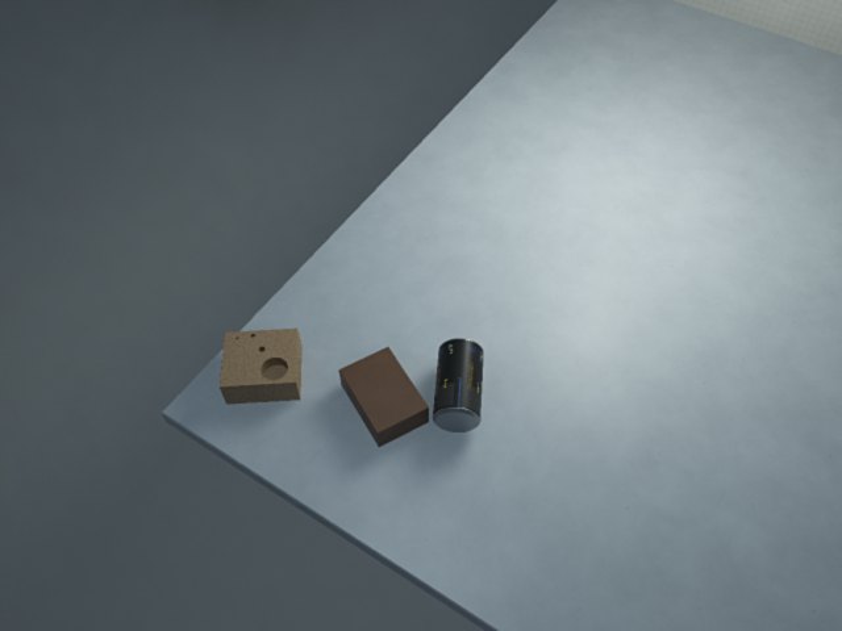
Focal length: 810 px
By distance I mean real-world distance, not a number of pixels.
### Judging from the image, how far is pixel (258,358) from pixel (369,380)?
16 cm

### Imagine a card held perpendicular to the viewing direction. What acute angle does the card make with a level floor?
36°

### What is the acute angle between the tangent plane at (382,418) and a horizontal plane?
0°

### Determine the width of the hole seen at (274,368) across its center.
4 cm

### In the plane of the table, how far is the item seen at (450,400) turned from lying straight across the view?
85°

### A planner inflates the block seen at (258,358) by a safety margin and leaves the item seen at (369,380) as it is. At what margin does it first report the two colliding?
6 cm

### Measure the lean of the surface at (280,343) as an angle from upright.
90°

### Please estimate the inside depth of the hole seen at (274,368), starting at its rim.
2 cm

